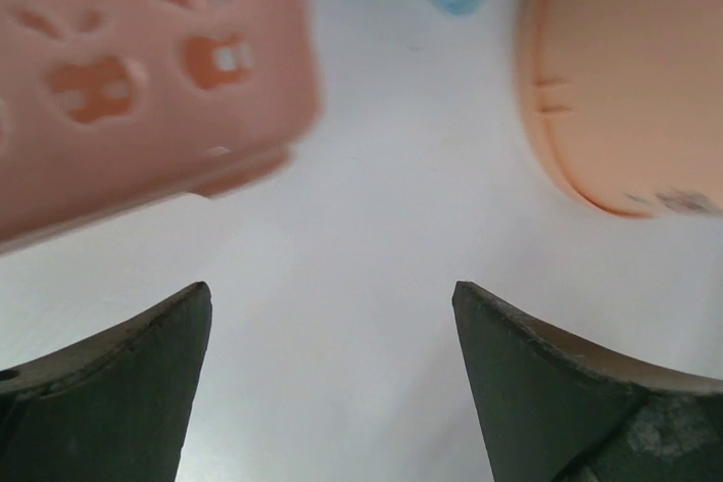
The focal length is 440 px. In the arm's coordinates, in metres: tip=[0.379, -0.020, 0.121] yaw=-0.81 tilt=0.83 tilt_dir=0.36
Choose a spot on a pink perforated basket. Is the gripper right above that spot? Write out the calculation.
Pink perforated basket: at (56, 114)
Spot straight below the gripper: (259, 245)
Error right in the picture ≈ -0.096 m
Error up in the picture ≈ 0.069 m
Picture right, in the arm's axes = (cos(yaw), sin(yaw)) = (cos(-0.81), sin(-0.81)) = (0.689, -0.724)
Picture up, in the arm's axes = (-sin(yaw), cos(yaw)) = (0.724, 0.689)
Move = error right × picture right + error up × picture up = -0.096 × (0.689, -0.724) + 0.069 × (0.724, 0.689) = (-0.016, 0.117) m
New position = tip + move = (0.379, -0.020) + (-0.016, 0.117) = (0.363, 0.097) m
Distance to move = √((-0.016)² + 0.117²) = 0.118 m
Lined up (within 0.02 m)? 0.118 ≥ 0.02, so no
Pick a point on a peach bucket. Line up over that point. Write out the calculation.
Peach bucket: at (657, 94)
Spot straight below the gripper: (259, 245)
Error right in the picture ≈ 0.188 m
Error up in the picture ≈ 0.080 m
Picture right, in the arm's axes = (cos(yaw), sin(yaw)) = (cos(-0.81), sin(-0.81)) = (0.689, -0.724)
Picture up, in the arm's axes = (-sin(yaw), cos(yaw)) = (0.724, 0.689)
Move = error right × picture right + error up × picture up = 0.188 × (0.689, -0.724) + 0.080 × (0.724, 0.689) = (0.187, -0.081) m
New position = tip + move = (0.379, -0.020) + (0.187, -0.081) = (0.566, -0.101) m
Distance to move = √(0.187² + (-0.081)²) = 0.204 m
Lined up already (within 0.02 m)? 0.204 ≥ 0.02, so no
